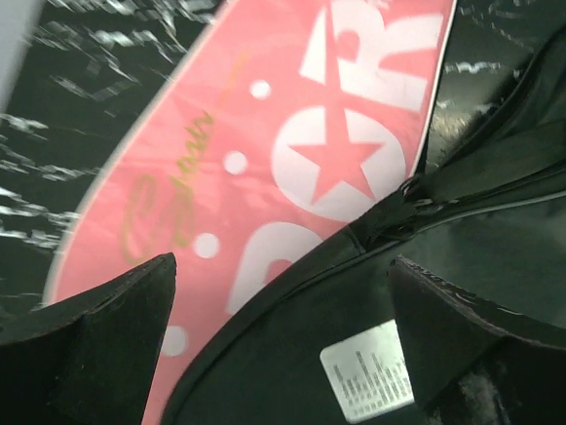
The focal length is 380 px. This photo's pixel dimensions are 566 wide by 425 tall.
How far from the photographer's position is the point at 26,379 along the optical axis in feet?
0.21

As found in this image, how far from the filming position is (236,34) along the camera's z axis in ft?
1.03

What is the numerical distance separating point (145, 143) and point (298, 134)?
0.12 meters

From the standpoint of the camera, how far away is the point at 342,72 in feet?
1.01

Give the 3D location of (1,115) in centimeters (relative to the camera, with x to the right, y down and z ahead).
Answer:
(-25.3, -8.7, 34.1)

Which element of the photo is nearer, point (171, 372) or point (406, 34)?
point (171, 372)

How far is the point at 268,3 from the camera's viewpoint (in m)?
0.32

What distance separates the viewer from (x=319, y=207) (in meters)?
0.28

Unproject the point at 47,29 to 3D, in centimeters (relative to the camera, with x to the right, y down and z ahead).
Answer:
(-22.0, -17.1, 35.5)

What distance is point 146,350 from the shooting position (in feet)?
0.40

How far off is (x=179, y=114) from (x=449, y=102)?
228 millimetres

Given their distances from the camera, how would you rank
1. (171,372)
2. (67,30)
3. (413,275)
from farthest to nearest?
(67,30), (171,372), (413,275)

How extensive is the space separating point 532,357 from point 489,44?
352mm

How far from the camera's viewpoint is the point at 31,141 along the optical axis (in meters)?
0.34

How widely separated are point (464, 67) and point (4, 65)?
410mm

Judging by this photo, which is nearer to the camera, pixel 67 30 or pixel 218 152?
pixel 218 152

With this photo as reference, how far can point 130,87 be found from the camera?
34.1cm

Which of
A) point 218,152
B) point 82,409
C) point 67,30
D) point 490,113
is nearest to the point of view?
point 82,409

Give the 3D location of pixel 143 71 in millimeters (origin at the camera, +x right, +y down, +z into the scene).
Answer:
(-126, -127, 343)

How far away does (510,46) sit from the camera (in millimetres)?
333

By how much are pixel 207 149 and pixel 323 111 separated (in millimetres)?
96

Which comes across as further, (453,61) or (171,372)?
(453,61)

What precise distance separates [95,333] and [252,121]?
234 millimetres
